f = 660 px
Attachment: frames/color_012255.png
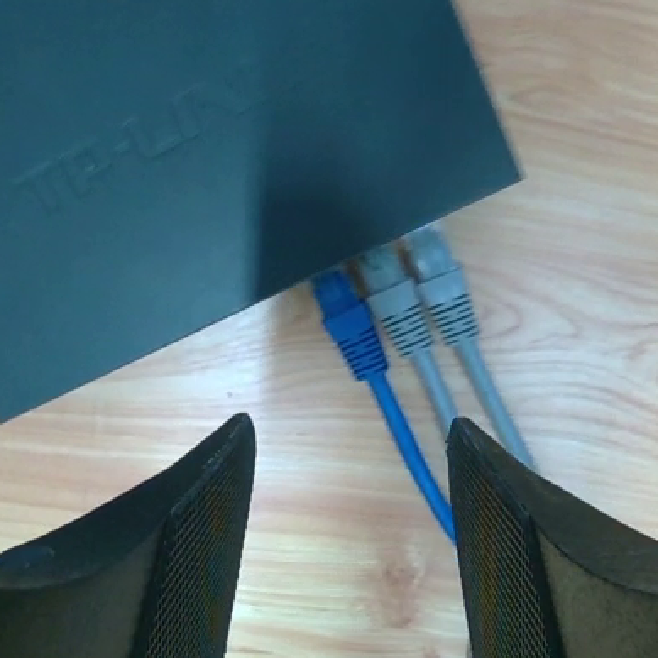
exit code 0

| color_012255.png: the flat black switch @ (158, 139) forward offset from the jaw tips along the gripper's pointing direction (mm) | 63 |
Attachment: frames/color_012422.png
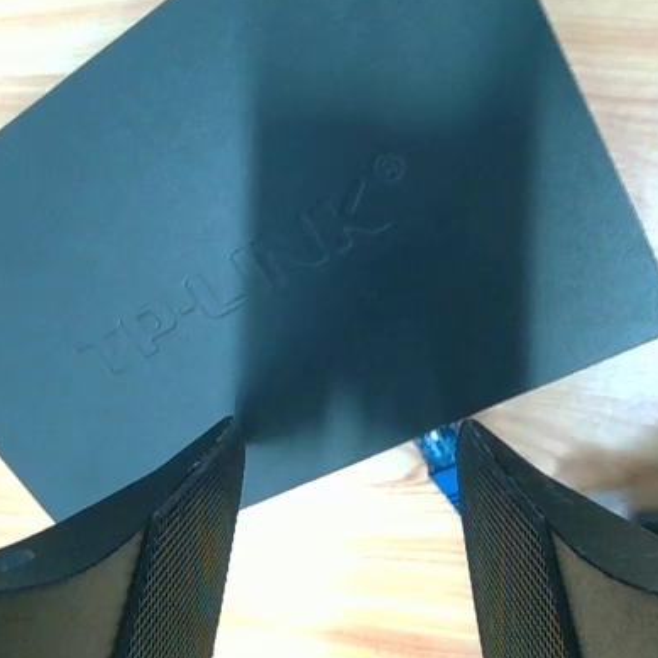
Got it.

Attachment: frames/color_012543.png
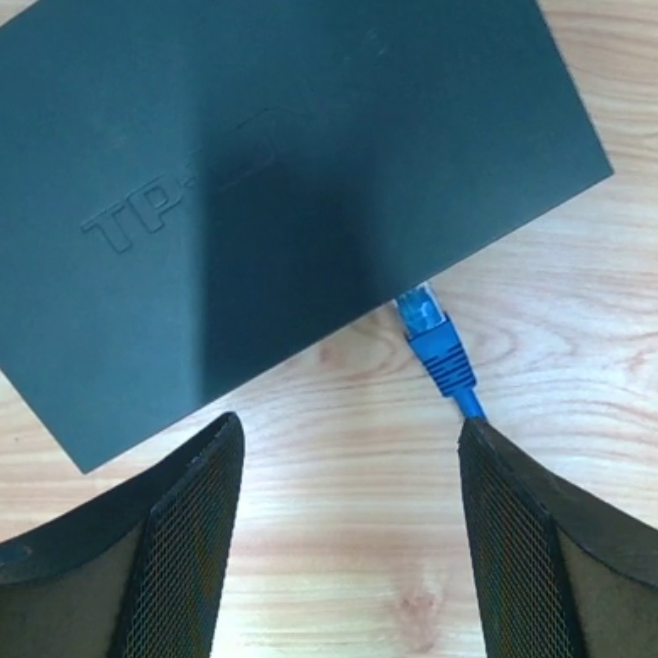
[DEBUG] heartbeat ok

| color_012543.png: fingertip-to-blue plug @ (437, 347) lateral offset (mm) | right by 23 |
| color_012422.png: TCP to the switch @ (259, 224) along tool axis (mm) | 20 |
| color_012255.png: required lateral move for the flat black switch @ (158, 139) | left |
